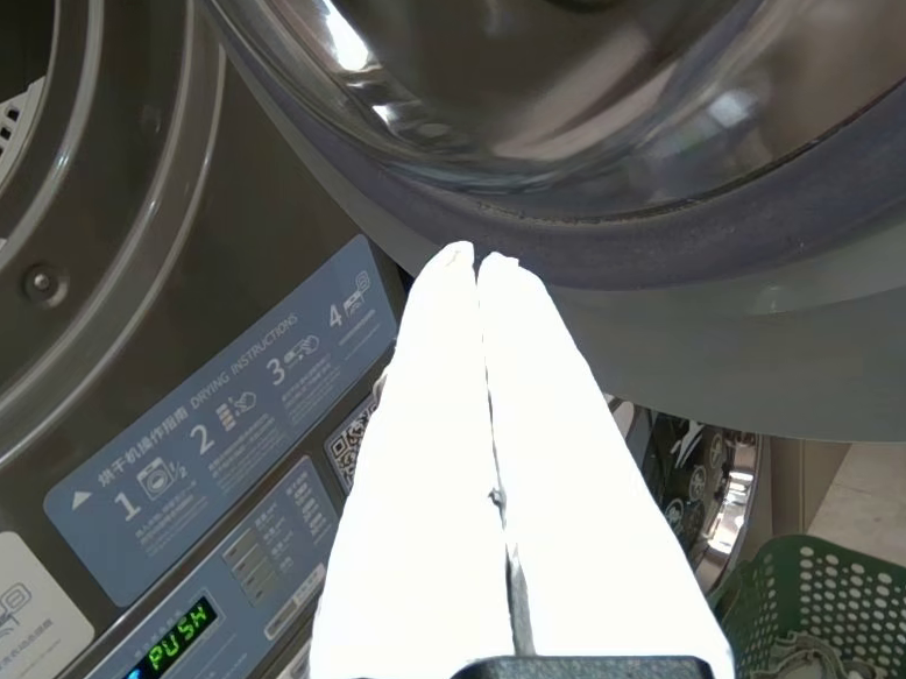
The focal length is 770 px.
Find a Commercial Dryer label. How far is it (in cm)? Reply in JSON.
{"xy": [154, 489], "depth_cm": 45.7}
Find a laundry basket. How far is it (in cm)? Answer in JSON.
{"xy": [811, 588], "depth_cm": 130.5}
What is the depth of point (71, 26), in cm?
41.3
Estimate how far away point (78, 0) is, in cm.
41.2
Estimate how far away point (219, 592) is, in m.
0.504
